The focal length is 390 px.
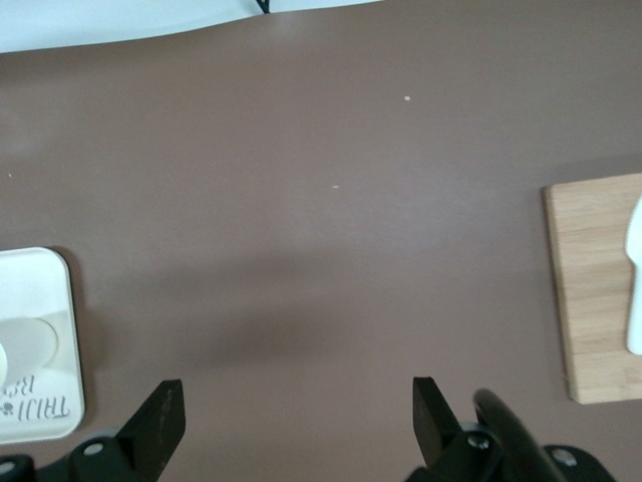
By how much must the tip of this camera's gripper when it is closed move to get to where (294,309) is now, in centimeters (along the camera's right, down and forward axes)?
(-2.2, 1.6, 27.5)

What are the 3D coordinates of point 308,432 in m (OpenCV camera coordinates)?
(-0.017, 0.215, 0.438)

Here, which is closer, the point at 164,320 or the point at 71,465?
the point at 71,465

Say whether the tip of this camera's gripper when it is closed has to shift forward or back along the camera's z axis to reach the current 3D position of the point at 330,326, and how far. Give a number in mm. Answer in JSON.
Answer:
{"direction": "forward", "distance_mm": 273}

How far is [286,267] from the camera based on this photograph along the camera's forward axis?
43.9 centimetres

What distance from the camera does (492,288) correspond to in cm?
42.9

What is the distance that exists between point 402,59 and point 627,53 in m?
0.243

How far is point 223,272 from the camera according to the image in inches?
17.40

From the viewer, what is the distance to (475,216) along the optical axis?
429mm

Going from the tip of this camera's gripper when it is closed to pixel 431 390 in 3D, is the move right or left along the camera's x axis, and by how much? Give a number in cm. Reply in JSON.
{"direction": "right", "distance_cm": 4.8}

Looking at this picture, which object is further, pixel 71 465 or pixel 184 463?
pixel 184 463

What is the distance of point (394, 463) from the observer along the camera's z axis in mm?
434

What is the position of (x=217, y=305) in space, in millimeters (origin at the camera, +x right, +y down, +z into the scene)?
(-121, 72, 443)

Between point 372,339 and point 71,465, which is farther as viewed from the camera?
point 372,339

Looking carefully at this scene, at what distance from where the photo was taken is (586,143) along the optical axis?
1.386ft

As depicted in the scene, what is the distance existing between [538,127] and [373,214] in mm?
205

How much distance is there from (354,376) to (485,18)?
0.424m

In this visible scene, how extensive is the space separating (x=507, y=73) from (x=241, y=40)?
0.300m

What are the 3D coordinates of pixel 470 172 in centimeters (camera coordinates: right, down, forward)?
(16.3, -7.8, 42.9)

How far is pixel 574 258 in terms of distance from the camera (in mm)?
411

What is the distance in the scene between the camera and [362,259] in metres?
0.435

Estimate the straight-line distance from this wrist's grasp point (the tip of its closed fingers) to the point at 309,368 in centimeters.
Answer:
28.6

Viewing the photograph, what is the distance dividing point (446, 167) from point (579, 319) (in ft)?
0.709

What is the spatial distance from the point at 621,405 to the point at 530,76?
37.5 cm

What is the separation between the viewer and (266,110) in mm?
438
